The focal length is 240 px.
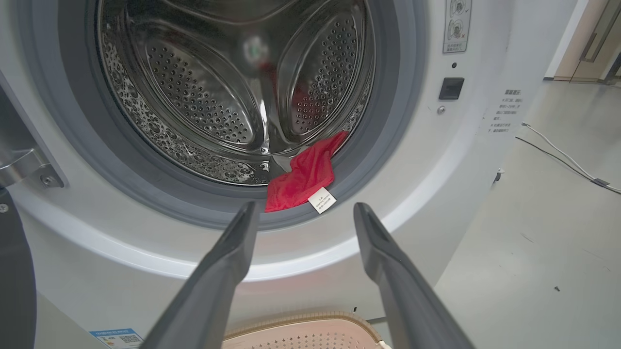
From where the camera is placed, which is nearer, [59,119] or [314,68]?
[59,119]

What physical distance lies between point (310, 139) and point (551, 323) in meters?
0.713

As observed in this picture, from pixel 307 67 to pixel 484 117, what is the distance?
398mm

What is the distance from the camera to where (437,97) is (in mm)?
237

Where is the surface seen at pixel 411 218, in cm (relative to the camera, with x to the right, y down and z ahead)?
(13.7, 4.2, 32.0)

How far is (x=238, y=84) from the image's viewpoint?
0.517 metres

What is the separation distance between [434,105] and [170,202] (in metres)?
0.311

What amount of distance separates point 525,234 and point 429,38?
82.1 cm

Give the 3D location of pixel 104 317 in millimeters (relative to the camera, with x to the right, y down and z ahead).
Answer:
(-304, 192, 335)

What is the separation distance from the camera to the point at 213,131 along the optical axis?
1.874ft

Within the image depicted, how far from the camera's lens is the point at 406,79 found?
22.1 centimetres

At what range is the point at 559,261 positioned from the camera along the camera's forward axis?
64.0 centimetres

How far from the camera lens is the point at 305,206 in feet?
1.008

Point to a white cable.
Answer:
[563,153]

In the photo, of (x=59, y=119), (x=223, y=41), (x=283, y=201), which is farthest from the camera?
(x=223, y=41)

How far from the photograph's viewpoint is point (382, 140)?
26.1 cm

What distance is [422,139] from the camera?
0.262m

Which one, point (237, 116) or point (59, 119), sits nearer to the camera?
point (59, 119)
